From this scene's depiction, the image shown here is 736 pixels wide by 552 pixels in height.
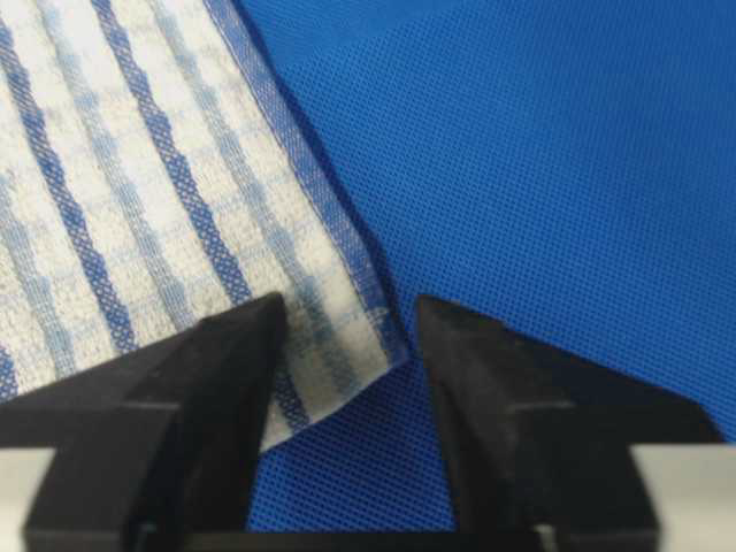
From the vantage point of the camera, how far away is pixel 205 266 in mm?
164

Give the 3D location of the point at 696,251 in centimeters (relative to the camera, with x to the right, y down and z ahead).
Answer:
(8.0, -0.8, 17.9)

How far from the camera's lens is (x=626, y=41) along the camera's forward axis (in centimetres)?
19.3

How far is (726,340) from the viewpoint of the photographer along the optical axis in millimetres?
173

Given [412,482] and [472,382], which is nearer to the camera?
[472,382]

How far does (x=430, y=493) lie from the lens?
0.160m

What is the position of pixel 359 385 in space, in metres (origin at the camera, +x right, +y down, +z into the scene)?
(-0.001, 0.021, 0.160)

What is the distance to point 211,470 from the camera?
121 millimetres

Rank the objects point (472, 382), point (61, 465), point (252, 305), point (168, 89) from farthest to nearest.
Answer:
1. point (168, 89)
2. point (252, 305)
3. point (472, 382)
4. point (61, 465)

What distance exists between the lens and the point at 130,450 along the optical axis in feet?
0.261

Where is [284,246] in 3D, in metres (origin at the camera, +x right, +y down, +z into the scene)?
(-0.017, -0.009, 0.166)

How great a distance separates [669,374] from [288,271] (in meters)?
0.090

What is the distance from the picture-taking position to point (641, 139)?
0.610 ft

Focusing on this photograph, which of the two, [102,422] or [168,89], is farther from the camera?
[168,89]

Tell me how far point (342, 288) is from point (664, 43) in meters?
0.108

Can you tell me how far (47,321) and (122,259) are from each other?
2.0 cm

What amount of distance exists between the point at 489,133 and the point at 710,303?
6.6 centimetres

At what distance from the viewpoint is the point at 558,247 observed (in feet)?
0.580

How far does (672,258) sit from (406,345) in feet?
0.224

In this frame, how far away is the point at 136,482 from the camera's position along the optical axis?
0.077m

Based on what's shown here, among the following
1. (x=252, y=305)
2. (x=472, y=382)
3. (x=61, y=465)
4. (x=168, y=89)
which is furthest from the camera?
(x=168, y=89)

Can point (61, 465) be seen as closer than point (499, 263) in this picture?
Yes

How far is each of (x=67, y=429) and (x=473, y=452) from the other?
6.5cm
